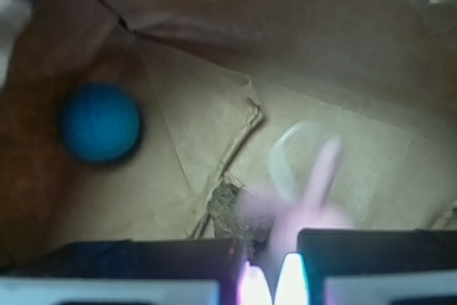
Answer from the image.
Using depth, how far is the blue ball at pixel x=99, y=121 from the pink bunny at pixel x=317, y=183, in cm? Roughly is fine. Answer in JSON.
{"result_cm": 11}
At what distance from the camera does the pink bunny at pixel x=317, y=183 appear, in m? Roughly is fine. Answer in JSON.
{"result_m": 0.17}
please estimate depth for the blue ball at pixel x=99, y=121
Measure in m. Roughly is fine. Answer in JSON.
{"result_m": 0.16}
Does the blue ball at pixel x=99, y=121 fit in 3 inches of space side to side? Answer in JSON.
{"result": true}
